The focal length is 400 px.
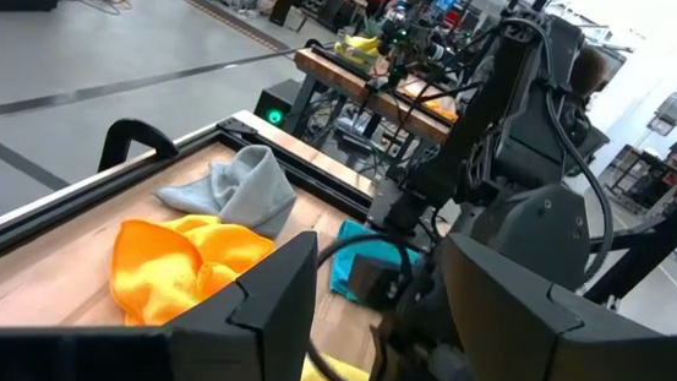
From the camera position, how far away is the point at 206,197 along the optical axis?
561 millimetres

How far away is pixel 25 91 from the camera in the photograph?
211.5 centimetres

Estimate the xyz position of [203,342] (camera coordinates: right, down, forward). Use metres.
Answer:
(-0.014, 0.016, 0.042)

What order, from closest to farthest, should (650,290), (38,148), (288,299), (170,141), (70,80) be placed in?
(288,299) < (170,141) < (38,148) < (70,80) < (650,290)

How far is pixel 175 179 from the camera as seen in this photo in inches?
22.94

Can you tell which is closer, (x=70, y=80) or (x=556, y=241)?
(x=556, y=241)

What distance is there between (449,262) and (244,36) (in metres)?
5.456

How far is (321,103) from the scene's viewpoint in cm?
210.1

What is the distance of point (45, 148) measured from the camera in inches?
71.76

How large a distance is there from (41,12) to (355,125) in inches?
98.65

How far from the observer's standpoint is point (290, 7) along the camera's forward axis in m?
5.522

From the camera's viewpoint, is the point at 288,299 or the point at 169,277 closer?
the point at 288,299

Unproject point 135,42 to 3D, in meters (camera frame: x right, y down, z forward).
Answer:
(-1.701, -1.242, 3.336)

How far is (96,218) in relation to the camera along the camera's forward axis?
0.460 metres

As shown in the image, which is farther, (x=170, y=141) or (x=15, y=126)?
(x=15, y=126)

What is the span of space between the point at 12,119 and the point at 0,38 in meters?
0.969

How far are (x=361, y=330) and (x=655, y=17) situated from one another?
574.6cm

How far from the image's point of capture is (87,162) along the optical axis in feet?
6.150

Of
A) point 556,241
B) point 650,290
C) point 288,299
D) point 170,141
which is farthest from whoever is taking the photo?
point 650,290

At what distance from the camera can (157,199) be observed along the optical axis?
53.3 cm

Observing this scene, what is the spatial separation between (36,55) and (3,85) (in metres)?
0.496

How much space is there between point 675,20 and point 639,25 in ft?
1.071

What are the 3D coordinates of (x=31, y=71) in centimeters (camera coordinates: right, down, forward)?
(-176.1, -68.2, 229.9)
